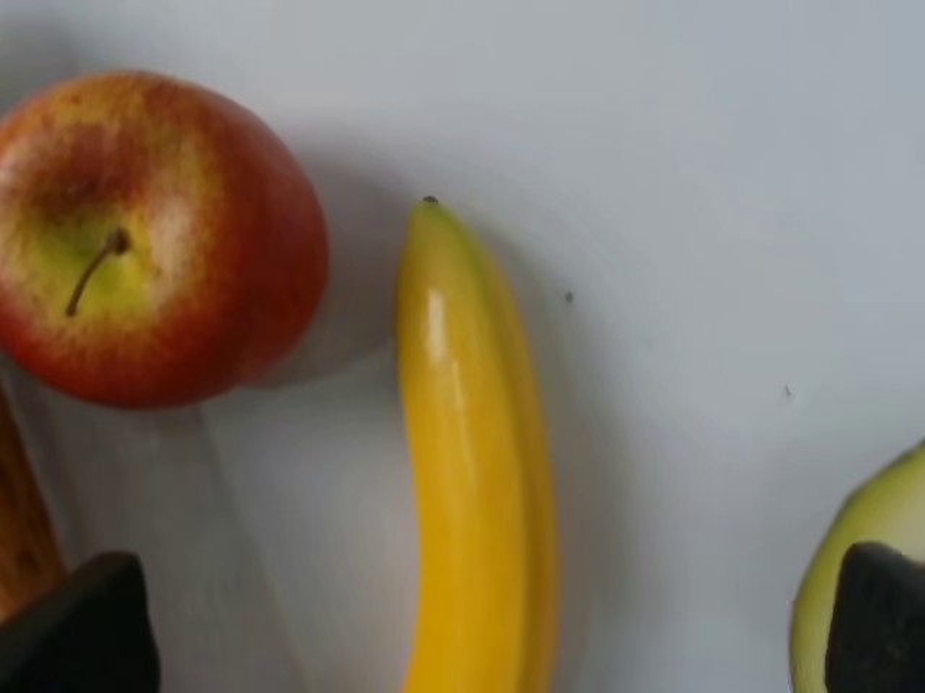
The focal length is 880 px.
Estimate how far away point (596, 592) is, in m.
0.270
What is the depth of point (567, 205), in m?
0.262
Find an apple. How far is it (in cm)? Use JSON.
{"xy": [146, 238], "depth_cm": 18.5}
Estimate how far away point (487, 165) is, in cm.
26.2
